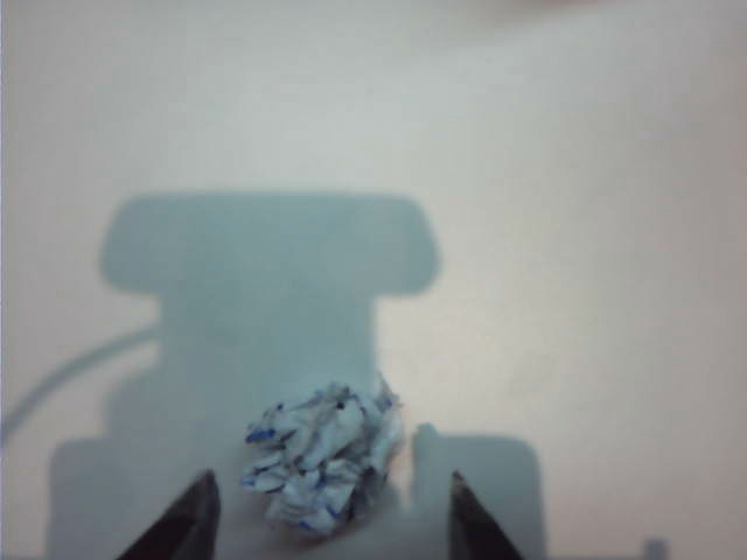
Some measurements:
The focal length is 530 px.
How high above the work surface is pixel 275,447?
Approximately 1.6 centimeters.
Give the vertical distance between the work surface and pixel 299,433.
Approximately 2.1 centimeters.
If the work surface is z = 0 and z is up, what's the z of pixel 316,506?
Approximately 2.4 centimeters.
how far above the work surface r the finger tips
Approximately 3.8 centimeters.
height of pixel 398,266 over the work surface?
Approximately 0.0 centimeters.
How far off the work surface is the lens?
Approximately 13.4 centimeters.
